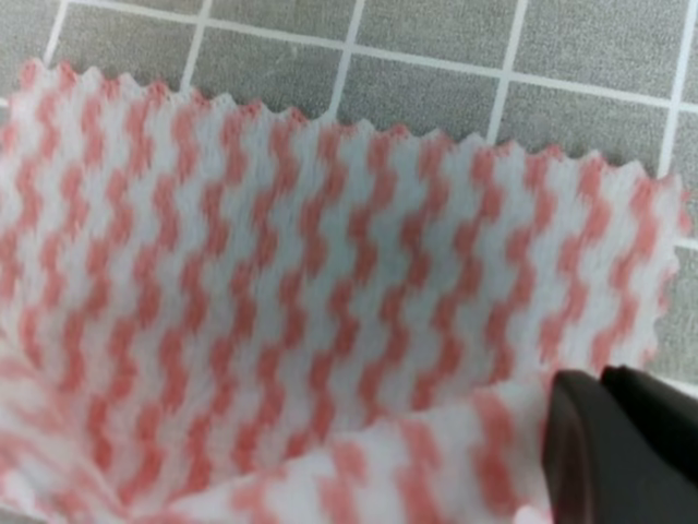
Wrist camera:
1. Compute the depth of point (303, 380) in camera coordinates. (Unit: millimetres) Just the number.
190
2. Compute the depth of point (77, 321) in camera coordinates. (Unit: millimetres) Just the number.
200
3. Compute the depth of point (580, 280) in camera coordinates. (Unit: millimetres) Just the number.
187
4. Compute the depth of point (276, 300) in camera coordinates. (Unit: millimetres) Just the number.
195
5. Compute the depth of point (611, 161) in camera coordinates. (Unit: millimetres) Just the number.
192
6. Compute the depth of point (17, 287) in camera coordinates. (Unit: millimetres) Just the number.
204
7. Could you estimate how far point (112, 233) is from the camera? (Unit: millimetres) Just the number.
204
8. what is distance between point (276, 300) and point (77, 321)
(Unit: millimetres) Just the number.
60
